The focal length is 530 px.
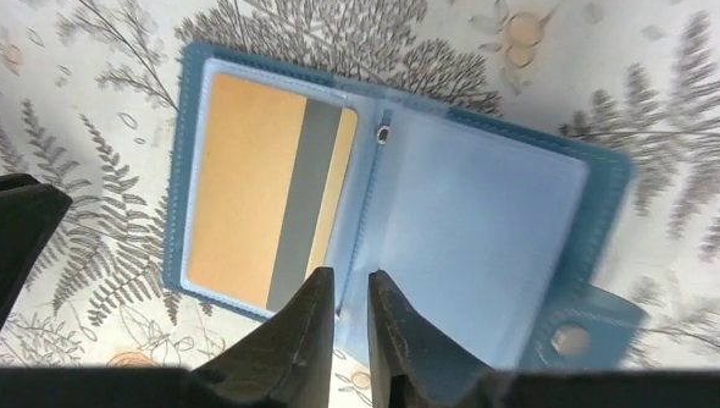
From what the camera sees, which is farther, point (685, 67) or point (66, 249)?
point (66, 249)

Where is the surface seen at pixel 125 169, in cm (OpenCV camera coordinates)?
(-9.8, -1.4, 21.8)

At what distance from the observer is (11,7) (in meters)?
0.212

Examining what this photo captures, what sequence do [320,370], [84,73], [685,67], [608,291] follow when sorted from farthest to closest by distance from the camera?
1. [84,73]
2. [608,291]
3. [685,67]
4. [320,370]

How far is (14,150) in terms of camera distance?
0.757ft

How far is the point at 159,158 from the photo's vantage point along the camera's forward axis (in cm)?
21.3

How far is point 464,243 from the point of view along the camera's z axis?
176mm

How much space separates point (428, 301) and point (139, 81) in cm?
13.9

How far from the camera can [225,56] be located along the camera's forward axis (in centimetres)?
19.3

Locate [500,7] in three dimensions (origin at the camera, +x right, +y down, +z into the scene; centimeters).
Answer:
(4.4, -6.1, 16.7)

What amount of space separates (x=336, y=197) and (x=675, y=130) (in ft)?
0.364

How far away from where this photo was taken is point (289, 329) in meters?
0.097

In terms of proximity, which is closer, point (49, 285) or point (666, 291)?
point (666, 291)

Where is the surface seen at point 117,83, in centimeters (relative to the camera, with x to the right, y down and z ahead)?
(-9.6, -4.8, 20.9)

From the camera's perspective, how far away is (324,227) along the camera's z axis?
0.193 metres

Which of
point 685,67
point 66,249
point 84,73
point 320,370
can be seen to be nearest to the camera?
point 320,370

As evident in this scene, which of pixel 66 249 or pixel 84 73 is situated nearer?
pixel 84 73

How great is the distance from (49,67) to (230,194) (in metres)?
0.096

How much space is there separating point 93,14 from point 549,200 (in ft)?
0.596

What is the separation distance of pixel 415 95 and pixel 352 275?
69 millimetres

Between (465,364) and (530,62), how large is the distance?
11.9 centimetres

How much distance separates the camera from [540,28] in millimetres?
166

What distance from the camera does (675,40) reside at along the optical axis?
0.158m
